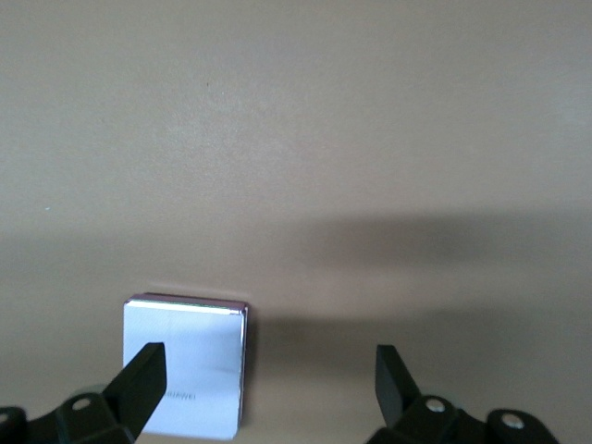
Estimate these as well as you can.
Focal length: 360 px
> Figure out the distance from the fingertips to the phone at (187,365). A rough figure will do. Tell me briefly.
8cm in a straight line.
